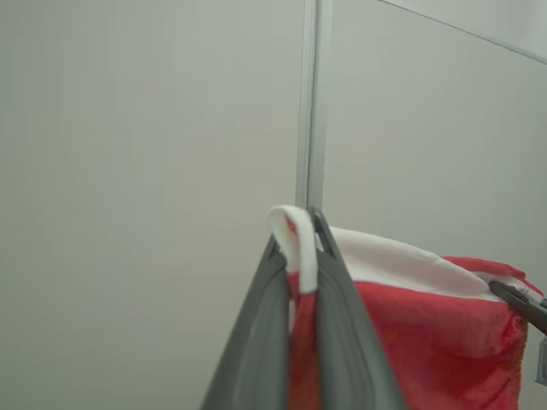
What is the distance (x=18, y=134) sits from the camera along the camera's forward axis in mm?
480

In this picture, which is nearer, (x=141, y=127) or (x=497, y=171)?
(x=141, y=127)

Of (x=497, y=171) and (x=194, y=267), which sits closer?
(x=194, y=267)

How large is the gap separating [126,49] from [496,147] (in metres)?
1.010

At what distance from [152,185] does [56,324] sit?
0.905 ft

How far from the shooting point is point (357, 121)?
2.204 feet

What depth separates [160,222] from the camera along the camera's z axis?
1.806ft

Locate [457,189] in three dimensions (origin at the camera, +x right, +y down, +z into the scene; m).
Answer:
(0.540, -0.044, 0.760)

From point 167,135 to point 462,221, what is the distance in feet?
2.674

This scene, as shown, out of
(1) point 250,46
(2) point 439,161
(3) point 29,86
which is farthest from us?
(2) point 439,161

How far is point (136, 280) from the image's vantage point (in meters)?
0.538

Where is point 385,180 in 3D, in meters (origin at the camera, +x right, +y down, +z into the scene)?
(0.292, -0.063, 0.699)

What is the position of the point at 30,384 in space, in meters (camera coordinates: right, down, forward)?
(-0.397, 0.295, 0.485)

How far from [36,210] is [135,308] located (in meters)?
0.231

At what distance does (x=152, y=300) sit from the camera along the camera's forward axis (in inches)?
21.50

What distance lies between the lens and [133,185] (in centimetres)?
53.4

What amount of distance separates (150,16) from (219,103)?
0.644ft

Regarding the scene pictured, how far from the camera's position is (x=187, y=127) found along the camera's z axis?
1.836 feet

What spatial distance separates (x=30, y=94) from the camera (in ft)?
1.583

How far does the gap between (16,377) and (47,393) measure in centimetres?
5.4

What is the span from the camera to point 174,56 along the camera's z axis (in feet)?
1.802

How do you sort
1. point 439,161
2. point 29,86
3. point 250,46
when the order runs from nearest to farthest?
point 29,86 → point 250,46 → point 439,161

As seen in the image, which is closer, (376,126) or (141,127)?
(141,127)
